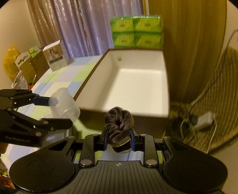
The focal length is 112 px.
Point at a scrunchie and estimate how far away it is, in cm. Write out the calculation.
Pixel: (118, 121)
Opposite edges: (105, 128), (128, 131)
Apparent size = √((128 − 105)² + (131 − 128)²) = 23 px
Physical size ≈ 2.8 cm
Depth = focal length × physical size ÷ apparent size = 112 × 2.8 ÷ 23 = 13.6 cm
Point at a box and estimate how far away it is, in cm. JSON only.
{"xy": [134, 83], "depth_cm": 46.4}
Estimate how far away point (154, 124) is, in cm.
23.5
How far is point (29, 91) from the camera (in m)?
0.180
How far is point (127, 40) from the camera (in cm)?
51.4
